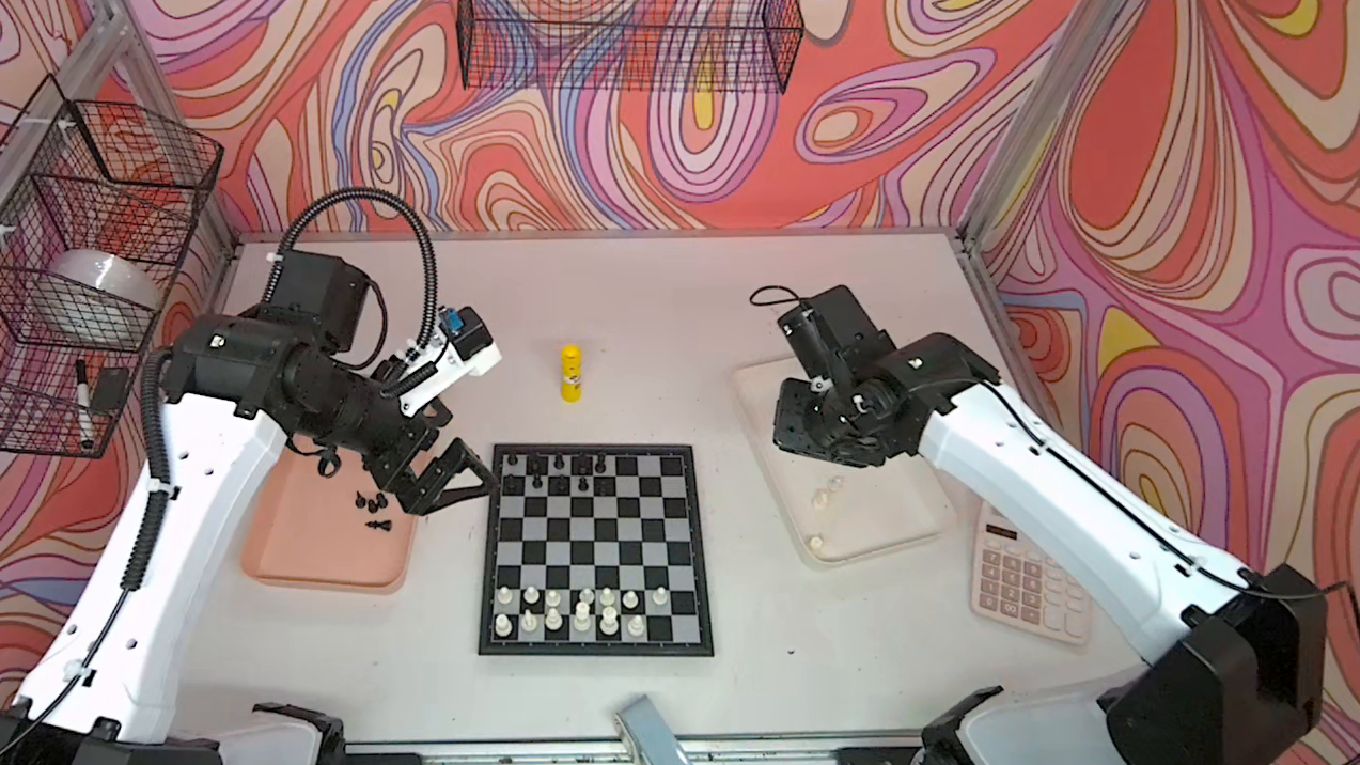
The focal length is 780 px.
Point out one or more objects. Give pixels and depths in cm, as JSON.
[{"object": "silver tape roll", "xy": [108, 274], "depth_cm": 74.9}]
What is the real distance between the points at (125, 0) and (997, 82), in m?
1.15
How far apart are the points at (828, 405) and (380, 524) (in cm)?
53.8
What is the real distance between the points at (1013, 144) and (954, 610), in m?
0.68
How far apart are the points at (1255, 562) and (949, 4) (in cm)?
70.8
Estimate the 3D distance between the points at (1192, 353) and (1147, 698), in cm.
55.5
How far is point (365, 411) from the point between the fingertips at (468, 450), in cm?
13.7
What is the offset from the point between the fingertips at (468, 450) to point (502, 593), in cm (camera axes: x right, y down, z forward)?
1.9, 18.1, 14.7
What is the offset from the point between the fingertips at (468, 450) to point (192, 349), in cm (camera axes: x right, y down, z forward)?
-14.3, -10.0, -21.7
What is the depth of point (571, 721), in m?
0.80
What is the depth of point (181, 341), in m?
0.49
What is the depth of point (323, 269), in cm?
56.3
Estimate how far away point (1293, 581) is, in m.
0.43
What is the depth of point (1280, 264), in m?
0.74
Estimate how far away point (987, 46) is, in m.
1.06
